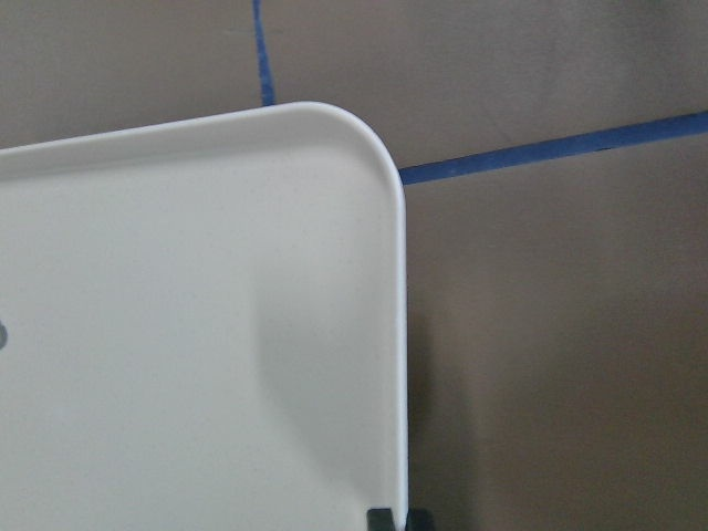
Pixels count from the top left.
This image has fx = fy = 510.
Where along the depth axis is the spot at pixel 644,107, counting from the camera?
25.1 cm
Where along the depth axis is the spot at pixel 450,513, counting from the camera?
29.7 cm
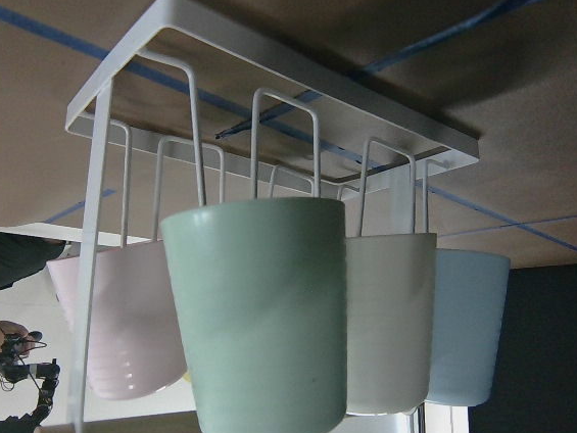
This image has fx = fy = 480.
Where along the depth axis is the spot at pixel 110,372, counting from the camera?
25.5 cm
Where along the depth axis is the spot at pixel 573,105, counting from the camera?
27.2 cm
